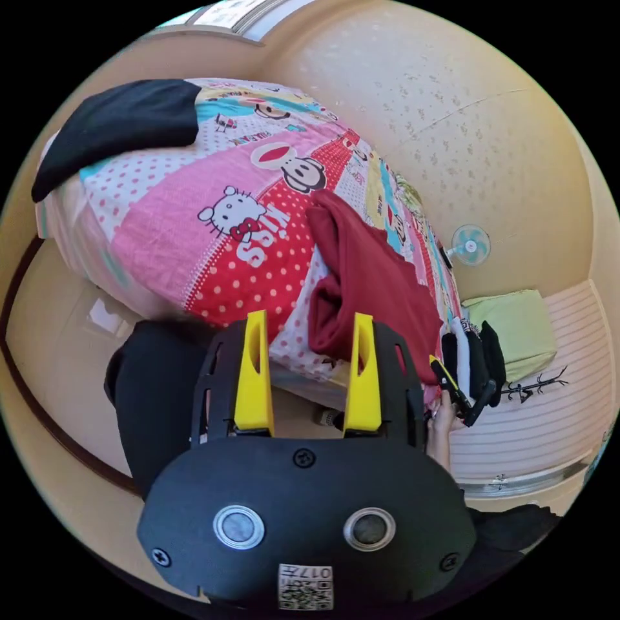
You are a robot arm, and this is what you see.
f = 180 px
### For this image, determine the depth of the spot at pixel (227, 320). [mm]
194 mm

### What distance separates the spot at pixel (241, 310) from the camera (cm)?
19.8 cm

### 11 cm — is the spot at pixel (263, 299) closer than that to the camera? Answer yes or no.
No

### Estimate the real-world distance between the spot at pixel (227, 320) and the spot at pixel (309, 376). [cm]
15.2 cm

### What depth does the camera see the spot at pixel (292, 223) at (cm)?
25.6 cm

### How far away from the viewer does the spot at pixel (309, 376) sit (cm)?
27.4 cm

